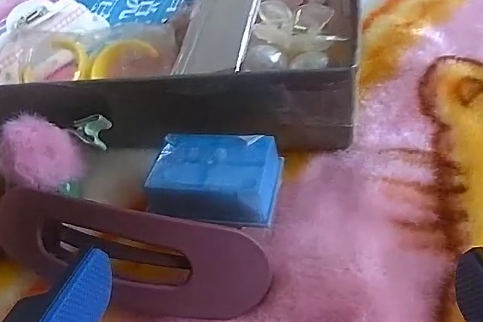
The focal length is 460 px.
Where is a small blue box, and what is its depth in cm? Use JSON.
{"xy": [226, 179], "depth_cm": 14.6}
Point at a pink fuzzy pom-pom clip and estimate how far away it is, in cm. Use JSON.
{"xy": [39, 155], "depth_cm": 16.1}
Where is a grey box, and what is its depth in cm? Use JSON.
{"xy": [309, 108], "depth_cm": 16.9}
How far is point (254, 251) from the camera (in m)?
0.140
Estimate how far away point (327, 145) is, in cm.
18.2
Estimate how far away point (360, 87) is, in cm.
20.8
